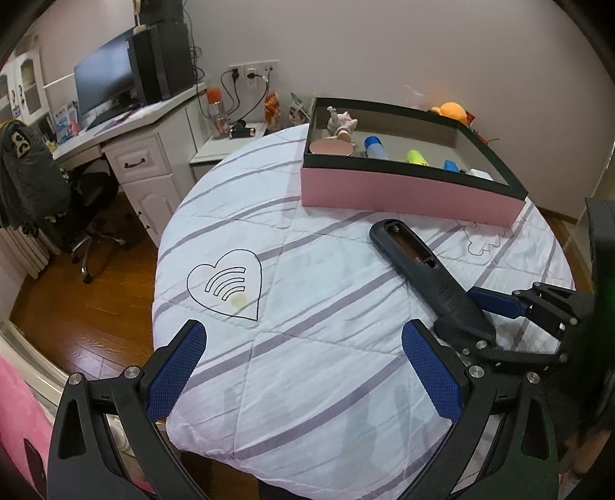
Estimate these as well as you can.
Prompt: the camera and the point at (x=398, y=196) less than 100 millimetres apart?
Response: No

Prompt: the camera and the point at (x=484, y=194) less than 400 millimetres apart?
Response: Yes

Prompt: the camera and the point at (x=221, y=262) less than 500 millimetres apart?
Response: Yes

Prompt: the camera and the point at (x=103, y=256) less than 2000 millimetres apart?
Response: Yes

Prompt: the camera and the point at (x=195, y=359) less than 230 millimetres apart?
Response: Yes

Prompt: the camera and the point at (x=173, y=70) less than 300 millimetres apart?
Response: No

